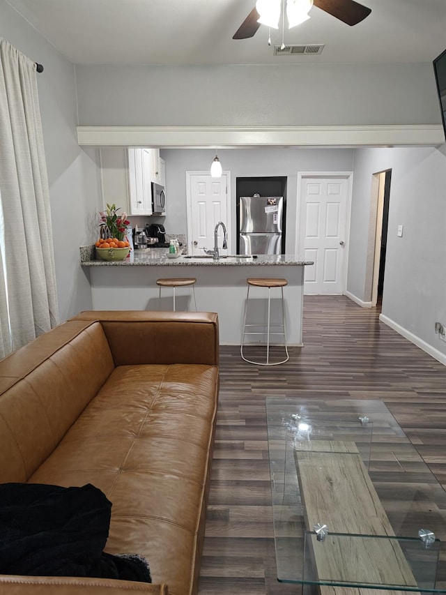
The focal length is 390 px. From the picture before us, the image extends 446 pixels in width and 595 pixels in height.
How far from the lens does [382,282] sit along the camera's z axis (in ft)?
22.3

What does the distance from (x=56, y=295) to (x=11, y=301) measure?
0.44m

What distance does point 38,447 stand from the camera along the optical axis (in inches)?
58.3

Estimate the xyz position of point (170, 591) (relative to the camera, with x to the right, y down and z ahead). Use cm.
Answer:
(-13, 75, 99)

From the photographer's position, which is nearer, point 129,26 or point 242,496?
point 242,496

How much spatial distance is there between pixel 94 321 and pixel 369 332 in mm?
3488

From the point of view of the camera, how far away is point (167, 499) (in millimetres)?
1283

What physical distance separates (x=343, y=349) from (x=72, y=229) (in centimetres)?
297

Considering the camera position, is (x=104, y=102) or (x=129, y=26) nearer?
(x=129, y=26)

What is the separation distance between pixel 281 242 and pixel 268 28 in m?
4.03

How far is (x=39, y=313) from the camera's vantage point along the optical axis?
2.62m

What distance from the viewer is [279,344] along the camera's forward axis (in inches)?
166

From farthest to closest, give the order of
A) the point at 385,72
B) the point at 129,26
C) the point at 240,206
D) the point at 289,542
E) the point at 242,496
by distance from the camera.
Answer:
the point at 240,206, the point at 385,72, the point at 129,26, the point at 242,496, the point at 289,542

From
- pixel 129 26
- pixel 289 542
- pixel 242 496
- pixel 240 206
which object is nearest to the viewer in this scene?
pixel 289 542

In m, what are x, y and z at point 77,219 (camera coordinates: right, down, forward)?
(-1.37, -0.74, 3.66)

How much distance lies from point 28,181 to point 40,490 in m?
1.99

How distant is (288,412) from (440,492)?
0.80 m

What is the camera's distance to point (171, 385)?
213 cm

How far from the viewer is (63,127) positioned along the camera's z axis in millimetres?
3365

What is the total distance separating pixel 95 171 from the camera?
413 cm

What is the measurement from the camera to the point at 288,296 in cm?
412

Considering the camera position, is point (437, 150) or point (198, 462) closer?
point (198, 462)

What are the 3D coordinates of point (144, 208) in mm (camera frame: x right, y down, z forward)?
(-1020, -1160, 5043)
